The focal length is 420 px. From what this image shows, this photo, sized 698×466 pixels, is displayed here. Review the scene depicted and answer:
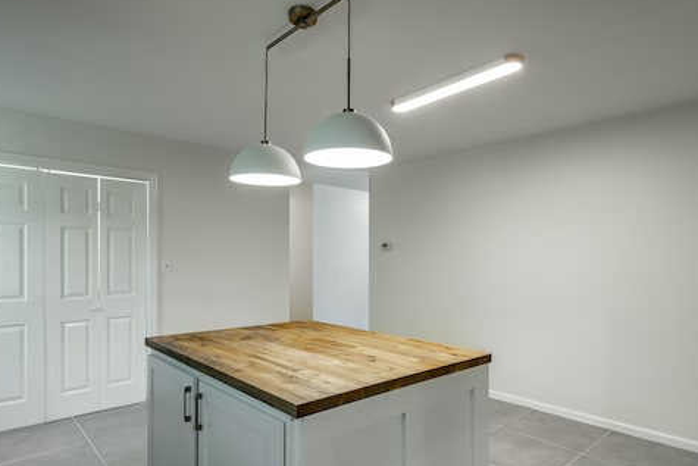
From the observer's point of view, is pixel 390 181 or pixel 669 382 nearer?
pixel 669 382

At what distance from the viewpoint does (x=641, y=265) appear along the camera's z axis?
321cm

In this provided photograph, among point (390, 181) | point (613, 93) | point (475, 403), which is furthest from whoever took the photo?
point (390, 181)

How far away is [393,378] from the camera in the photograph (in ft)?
4.65

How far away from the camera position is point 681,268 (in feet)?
9.95

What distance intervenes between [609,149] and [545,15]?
6.02 feet

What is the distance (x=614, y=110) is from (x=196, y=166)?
11.9 feet

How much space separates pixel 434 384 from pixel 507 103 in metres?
2.29

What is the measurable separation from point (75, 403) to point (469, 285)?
3.69 meters

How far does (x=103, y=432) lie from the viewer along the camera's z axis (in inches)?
122

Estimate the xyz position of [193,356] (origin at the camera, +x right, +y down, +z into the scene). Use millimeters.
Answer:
(-644, 512, 1713)

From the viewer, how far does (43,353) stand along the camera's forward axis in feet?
10.8

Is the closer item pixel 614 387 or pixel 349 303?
pixel 614 387

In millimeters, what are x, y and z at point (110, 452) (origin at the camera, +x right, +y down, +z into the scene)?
(-1623, 1494, 2780)

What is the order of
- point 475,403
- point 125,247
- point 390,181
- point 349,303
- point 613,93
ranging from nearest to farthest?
point 475,403 → point 613,93 → point 125,247 → point 390,181 → point 349,303

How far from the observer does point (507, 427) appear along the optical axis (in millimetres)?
3309

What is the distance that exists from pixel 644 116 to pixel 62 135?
452 centimetres

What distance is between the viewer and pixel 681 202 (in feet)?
10.0

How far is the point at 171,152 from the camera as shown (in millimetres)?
4050

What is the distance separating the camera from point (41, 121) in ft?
11.0

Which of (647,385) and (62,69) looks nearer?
(62,69)

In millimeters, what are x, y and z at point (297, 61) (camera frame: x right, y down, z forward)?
(-292, -957, 2434)

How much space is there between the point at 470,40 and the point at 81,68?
7.28ft
